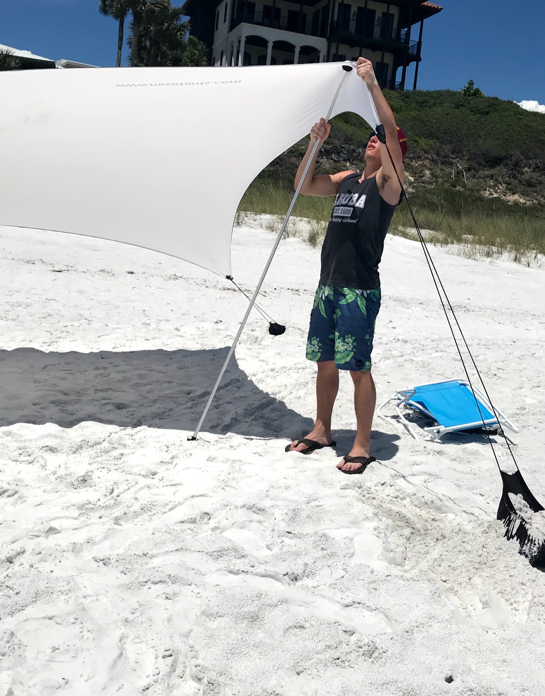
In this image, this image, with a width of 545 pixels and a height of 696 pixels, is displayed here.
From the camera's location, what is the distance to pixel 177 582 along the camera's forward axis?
2.36 metres

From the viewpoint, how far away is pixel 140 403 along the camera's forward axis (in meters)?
4.16

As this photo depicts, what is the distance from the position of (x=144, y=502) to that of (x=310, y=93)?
2.51 m

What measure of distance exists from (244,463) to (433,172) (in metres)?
22.0

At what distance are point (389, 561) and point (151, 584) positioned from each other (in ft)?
3.19

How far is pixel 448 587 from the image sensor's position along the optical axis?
2.46 metres

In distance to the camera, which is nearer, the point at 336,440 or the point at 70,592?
the point at 70,592

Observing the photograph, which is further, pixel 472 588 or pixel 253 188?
pixel 253 188

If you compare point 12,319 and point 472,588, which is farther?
point 12,319

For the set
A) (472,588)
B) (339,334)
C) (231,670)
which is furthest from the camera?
(339,334)

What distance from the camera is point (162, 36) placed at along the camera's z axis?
3247 centimetres

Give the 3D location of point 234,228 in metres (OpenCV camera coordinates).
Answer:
(-0.62, -1.98, 10.34)

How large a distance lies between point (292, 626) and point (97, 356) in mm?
3274

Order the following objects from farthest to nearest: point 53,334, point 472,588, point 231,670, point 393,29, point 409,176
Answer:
point 393,29 → point 409,176 → point 53,334 → point 472,588 → point 231,670

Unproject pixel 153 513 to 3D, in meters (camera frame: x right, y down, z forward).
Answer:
(-0.54, 0.74, 2.81)

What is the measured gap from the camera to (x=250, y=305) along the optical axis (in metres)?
3.68

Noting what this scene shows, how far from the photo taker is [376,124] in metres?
3.64

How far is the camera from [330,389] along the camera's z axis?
3.57m

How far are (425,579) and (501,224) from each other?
1102 cm

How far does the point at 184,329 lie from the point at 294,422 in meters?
2.18

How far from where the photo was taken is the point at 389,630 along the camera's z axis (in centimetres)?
220

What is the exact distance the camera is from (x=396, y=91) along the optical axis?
3262 centimetres

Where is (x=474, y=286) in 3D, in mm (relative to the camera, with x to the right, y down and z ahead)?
(2876, -874, 8922)
